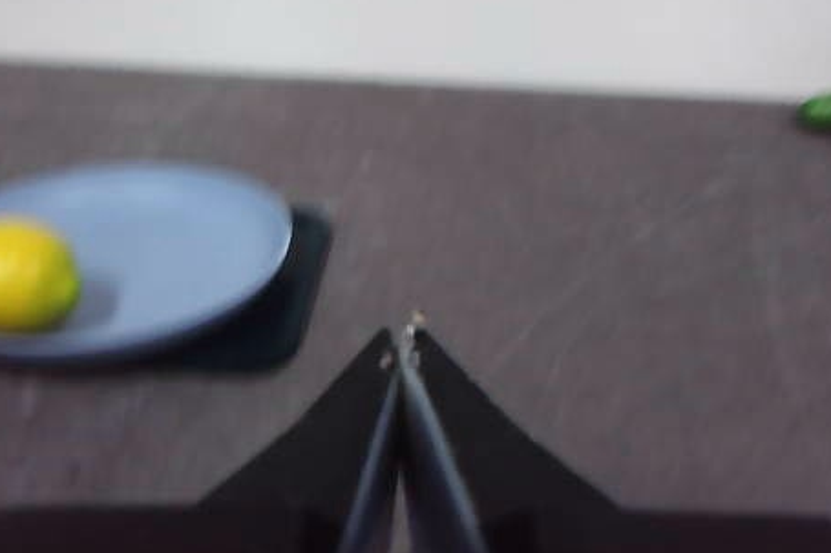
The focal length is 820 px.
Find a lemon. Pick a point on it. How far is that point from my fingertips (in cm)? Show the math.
Where the fingertips would meet: pixel (408, 388), depth ≈ 12.3 cm
Lemon: pixel (0, 276), depth ≈ 37.8 cm
Forward = object depth − fingertip depth = 37.8 − 12.3 = 25.5 cm
Right of the fingertips ≈ -18.4 cm
Down from the fingertips ≈ 1.0 cm
Total distance = √(forward² + right² + down²) = √(25.5² + (-18.4)² + 1.0²) = 31.5 cm
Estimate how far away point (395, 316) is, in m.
0.452
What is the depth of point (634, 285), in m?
0.487
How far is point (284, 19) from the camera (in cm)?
77.8
